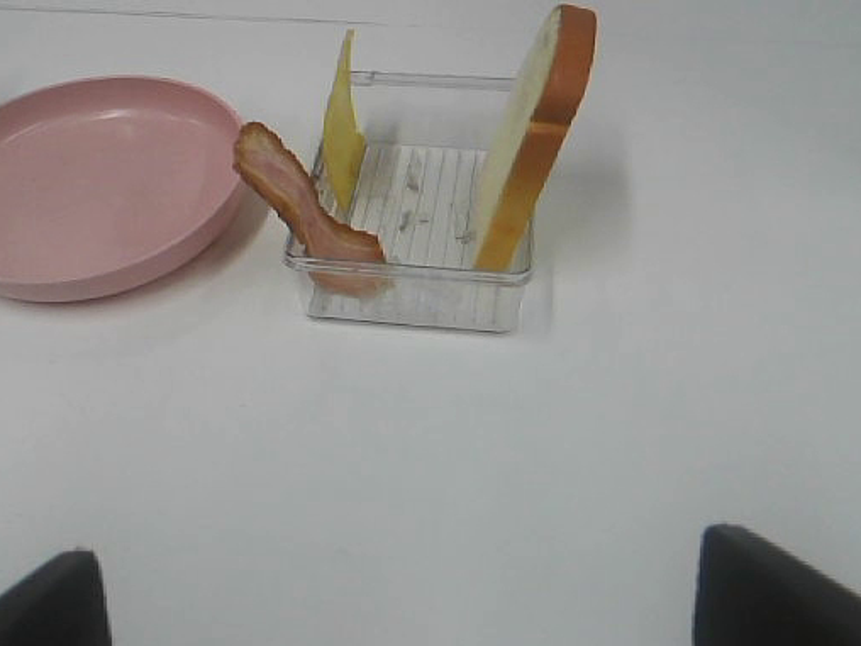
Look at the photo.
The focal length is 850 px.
Q: In a horizontally mirrored copy of this shot, the slice at column 551, row 80 sits on which side of the bacon strip at column 270, row 168, left or right?
A: Left
Q: Suppose the bacon strip at column 270, row 168 stays put and the slice at column 551, row 80 gets nudged toward it. Seen from the camera, does the slice at column 551, row 80 slide right or left?
A: Left
